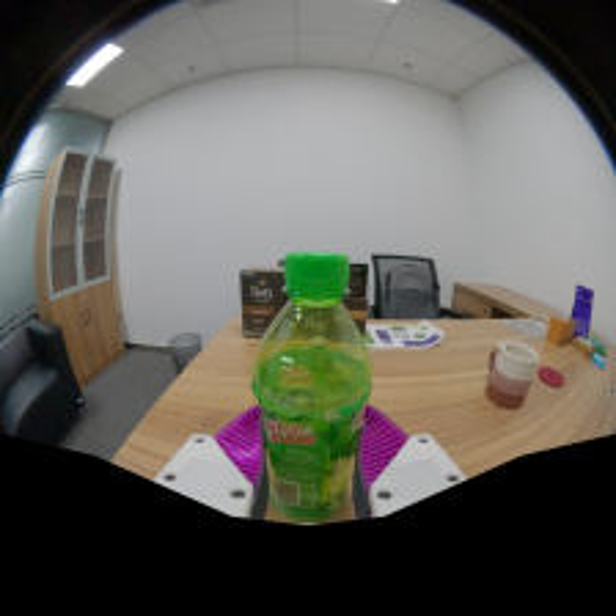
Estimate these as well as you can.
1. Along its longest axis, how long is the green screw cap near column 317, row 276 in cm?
~2.5 centimetres
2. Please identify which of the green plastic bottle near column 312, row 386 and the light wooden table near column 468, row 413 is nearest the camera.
the green plastic bottle
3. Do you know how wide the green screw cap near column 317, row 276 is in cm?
~1.7 centimetres
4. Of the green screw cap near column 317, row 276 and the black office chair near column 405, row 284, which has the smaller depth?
the green screw cap
